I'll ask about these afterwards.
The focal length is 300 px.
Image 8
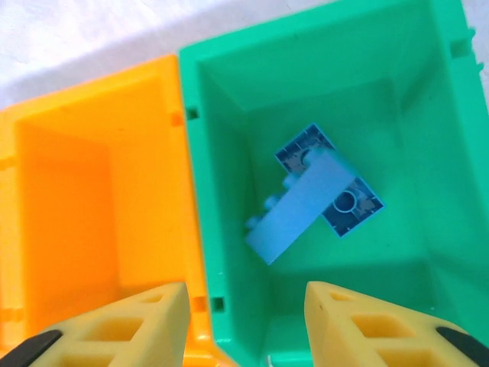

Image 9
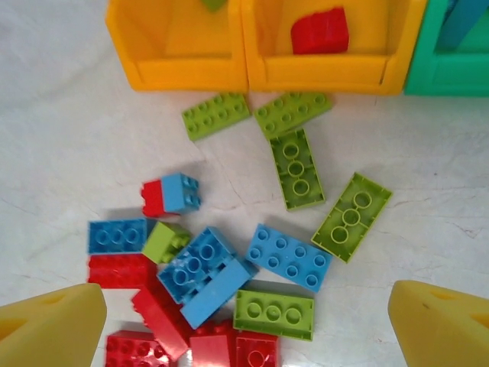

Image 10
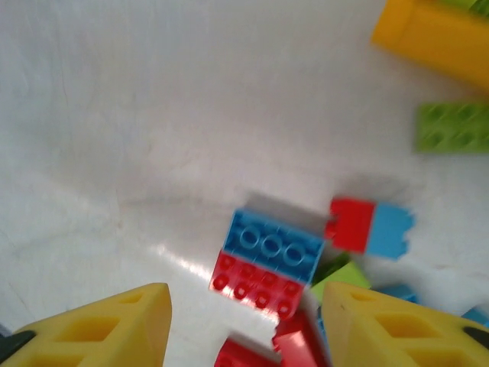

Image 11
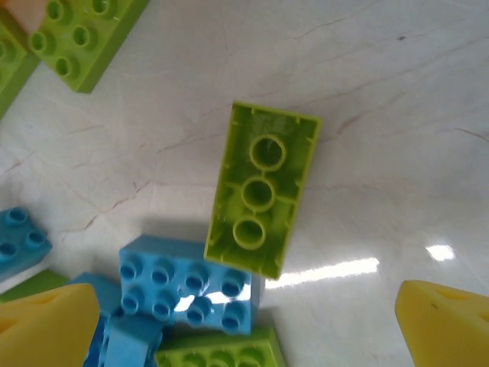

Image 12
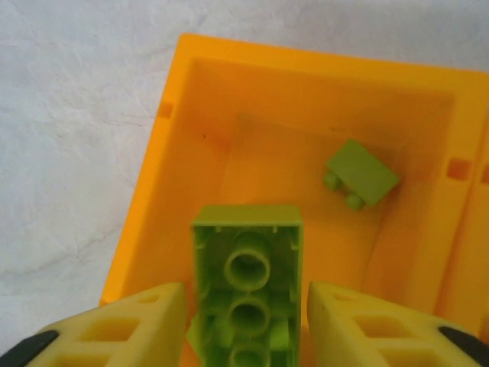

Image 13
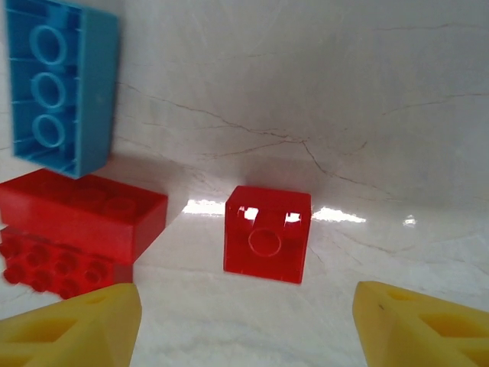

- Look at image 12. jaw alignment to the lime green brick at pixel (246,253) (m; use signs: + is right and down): (+0.000, -0.013)
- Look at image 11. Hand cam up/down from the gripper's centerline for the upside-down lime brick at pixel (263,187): up
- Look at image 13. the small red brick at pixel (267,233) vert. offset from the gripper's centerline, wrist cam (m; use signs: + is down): -0.005
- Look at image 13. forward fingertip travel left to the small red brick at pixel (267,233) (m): 0.026
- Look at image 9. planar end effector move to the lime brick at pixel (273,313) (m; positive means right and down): (+0.025, +0.129)
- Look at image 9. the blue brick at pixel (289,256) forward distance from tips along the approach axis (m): 0.120
